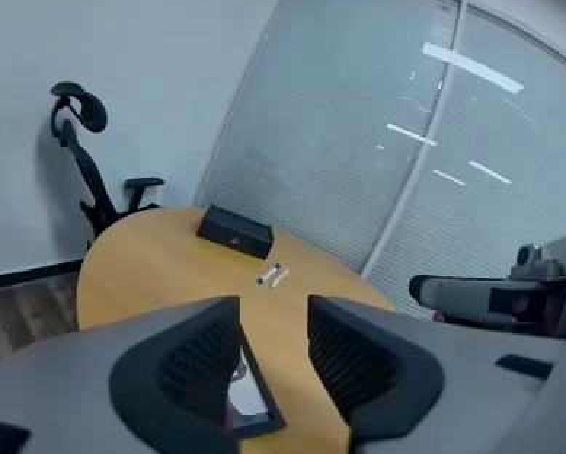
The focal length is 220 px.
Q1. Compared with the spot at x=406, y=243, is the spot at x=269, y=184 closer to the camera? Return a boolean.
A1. False

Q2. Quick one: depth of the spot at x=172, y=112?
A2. 118.6 cm.

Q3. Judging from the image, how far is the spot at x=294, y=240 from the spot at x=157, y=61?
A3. 123.6 cm.

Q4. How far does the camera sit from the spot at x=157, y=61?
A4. 90.0 cm.

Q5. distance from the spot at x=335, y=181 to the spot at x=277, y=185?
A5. 33.8 cm.

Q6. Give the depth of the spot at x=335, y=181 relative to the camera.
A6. 115.2 cm.

